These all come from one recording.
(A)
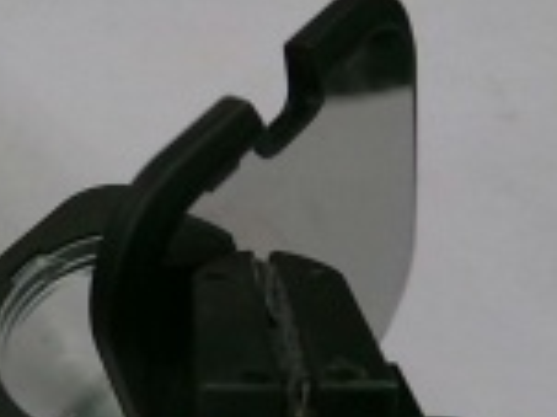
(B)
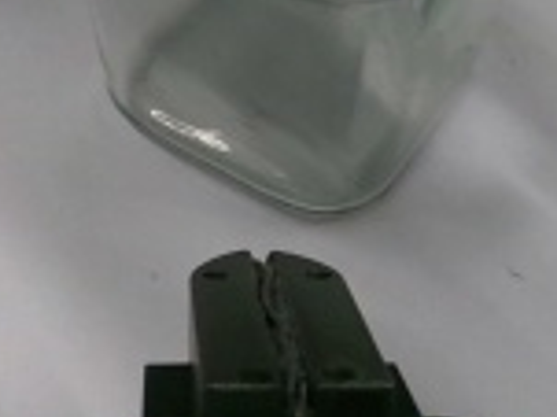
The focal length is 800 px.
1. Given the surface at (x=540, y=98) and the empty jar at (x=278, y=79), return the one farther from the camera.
The surface at (x=540, y=98)
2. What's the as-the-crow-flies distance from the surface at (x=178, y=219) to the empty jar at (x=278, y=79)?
Approximately 0.041 m
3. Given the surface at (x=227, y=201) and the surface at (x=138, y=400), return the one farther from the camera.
The surface at (x=227, y=201)
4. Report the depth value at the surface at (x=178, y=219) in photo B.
Approximately 0.176 m
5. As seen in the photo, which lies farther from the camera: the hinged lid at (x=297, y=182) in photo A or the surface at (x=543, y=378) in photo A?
The surface at (x=543, y=378) in photo A
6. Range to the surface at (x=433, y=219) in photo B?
Approximately 0.179 m
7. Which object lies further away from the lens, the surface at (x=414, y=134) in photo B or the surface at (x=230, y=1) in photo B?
The surface at (x=414, y=134) in photo B
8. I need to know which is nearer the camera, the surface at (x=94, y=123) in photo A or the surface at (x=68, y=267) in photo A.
The surface at (x=68, y=267) in photo A
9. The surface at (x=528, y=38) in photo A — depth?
Approximately 0.402 m
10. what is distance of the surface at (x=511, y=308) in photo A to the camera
Approximately 0.289 m
